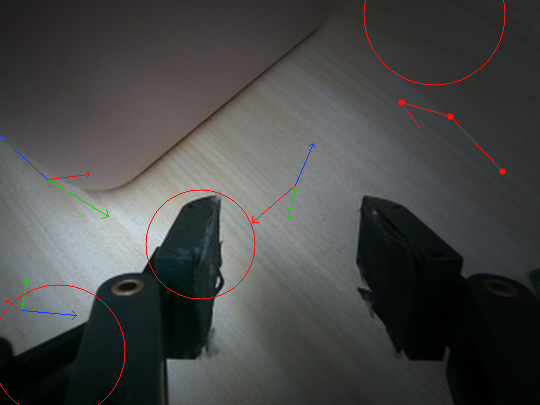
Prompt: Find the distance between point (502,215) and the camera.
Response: 5.4 inches.

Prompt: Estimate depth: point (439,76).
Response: 6.4 inches.

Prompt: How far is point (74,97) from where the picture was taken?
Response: 3.8 inches.

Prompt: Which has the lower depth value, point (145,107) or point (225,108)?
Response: Point (145,107).

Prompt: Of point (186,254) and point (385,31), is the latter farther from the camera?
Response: Yes.

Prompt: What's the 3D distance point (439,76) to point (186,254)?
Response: 5.7 inches.

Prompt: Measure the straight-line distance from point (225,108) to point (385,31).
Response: 3.3 inches.

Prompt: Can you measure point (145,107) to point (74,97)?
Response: 1.0 inches.

